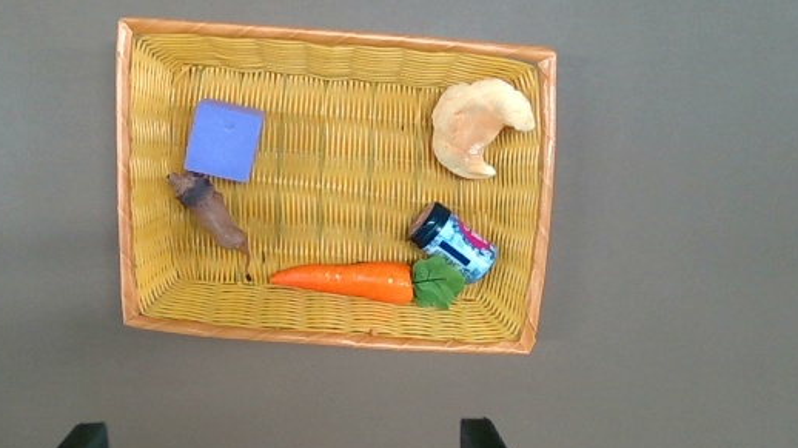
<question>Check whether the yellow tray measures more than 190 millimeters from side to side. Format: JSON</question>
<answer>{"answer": true}</answer>
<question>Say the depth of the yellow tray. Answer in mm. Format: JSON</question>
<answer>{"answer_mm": 550}</answer>
